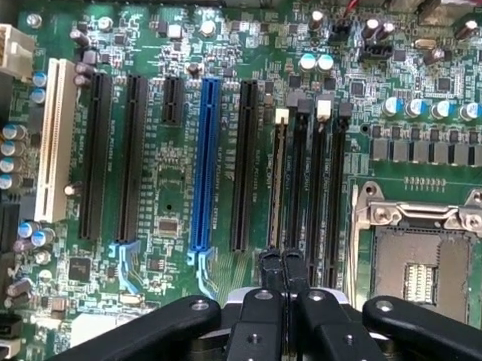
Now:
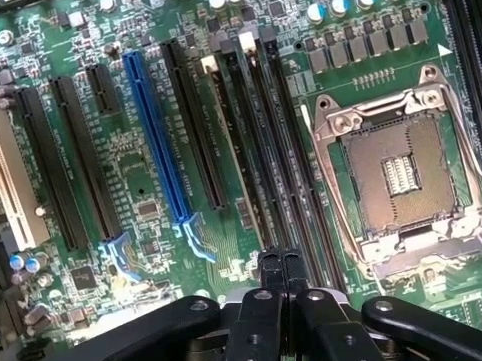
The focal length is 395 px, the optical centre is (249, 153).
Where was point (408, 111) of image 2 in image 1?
[447, 226]
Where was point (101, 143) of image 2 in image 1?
[150, 148]
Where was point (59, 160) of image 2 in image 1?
[105, 149]
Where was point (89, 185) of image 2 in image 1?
[125, 183]
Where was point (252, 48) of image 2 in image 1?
[326, 116]
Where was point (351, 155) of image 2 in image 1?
[379, 247]
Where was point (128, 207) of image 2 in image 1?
[150, 217]
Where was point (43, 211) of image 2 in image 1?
[72, 191]
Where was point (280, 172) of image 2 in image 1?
[307, 238]
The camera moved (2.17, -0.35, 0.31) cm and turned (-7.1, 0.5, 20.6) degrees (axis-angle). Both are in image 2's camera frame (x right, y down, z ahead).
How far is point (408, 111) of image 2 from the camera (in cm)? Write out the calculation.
Same point in image 1: (447, 226)
Lens distortion: small
With the camera's turn undone = (447, 226) rotated by (7.1, -0.5, -20.6) degrees = (446, 104)
Disparity in x = 446 − 408 = 38 px
Pixels from centre = 446 − 249 = 197 px
Depth = (focal length × move right − pixels from centre × move ahead) ÷ disparity = (395 × 2.17 − 197 × 0.31) ÷ 38 = (857.15 − 61.07) ÷ 38 = 796.08 ÷ 38 = 20.9 cm
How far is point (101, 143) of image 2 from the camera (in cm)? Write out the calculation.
Same point in image 1: (150, 148)
Lens distortion: small
With the camera's turn undone = (150, 148) rotated by (7.1, -0.5, -20.6) degrees = (142, 136)
Disparity in x = 142 − 101 = 41 px
Pixels from centre = 142 − 249 = -107 px
Depth = (focal length × move right − pixels from centre × move ahead) ÷ disparity = (395 × 2.17 − (-107) × 0.31) ÷ 41 = (857.15 − (-33.17)) ÷ 41 = 890.32 ÷ 41 = 21.7 cm
